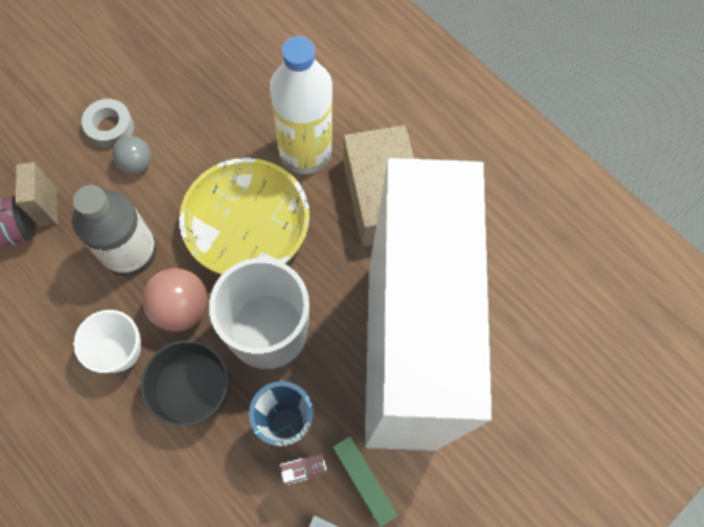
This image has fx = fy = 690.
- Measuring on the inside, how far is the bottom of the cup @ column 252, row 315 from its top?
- about 9.7 cm
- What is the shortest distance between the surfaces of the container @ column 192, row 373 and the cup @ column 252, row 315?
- about 1.3 cm
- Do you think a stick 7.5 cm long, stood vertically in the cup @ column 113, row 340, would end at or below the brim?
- no
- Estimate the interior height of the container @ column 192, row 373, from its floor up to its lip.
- about 3.6 cm
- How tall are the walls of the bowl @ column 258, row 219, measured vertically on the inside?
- about 2.7 cm
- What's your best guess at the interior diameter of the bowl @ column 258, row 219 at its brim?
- about 13.3 cm
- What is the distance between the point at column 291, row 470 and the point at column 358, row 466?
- about 8.6 cm
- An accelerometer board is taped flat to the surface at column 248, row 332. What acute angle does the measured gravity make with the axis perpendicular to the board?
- about 0°
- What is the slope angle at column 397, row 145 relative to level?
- about 0°
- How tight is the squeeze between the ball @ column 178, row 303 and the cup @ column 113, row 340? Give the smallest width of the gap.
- about 1.5 cm
